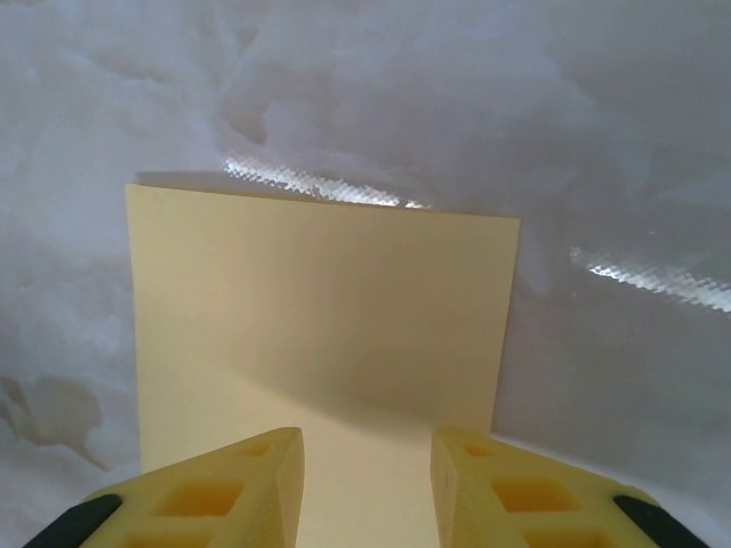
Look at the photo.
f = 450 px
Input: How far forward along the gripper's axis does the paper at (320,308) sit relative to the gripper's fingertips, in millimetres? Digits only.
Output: 25
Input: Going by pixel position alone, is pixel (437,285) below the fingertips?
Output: No.
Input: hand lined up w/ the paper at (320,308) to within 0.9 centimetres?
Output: No.
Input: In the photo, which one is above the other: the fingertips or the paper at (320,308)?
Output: The paper at (320,308).
